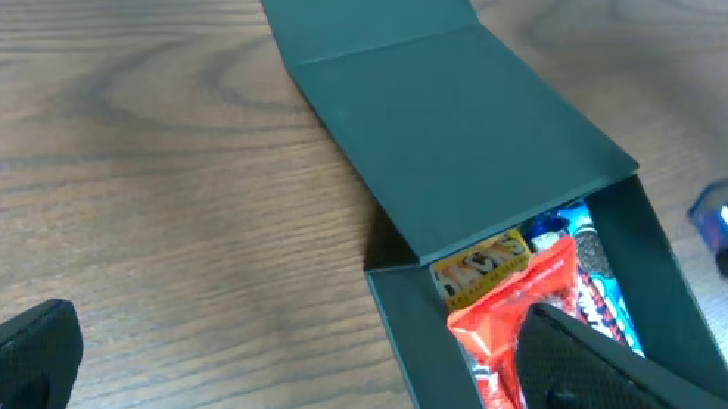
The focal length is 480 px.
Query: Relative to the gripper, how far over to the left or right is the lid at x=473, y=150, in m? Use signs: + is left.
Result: -0.125
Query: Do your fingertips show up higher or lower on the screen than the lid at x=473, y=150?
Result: lower
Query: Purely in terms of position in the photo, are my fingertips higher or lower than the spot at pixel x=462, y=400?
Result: higher
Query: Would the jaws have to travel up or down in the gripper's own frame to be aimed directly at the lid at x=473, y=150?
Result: down
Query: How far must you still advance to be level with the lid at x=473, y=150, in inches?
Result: 9.2
